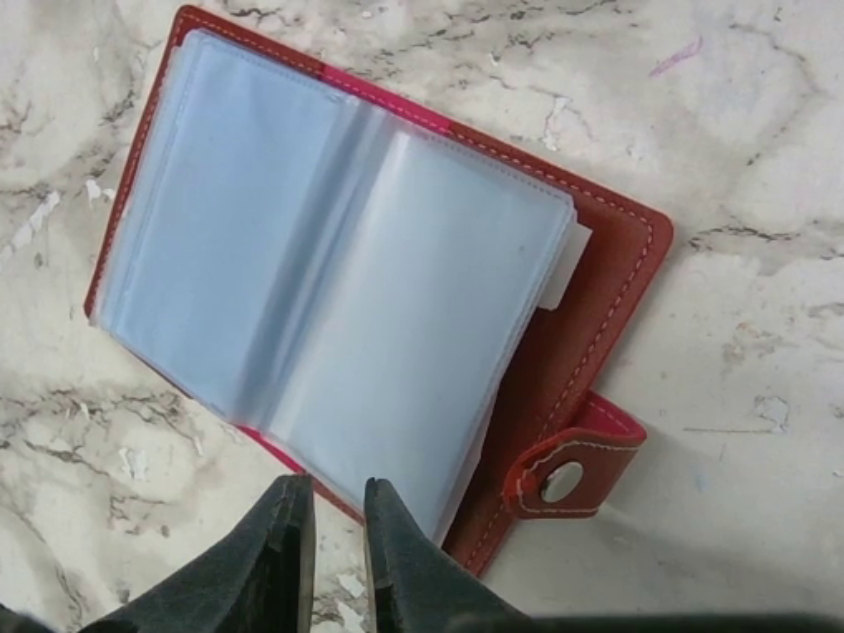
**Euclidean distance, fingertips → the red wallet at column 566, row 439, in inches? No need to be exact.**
~2in

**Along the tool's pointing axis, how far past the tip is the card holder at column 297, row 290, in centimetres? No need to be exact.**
~7cm

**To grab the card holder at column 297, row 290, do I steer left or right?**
left

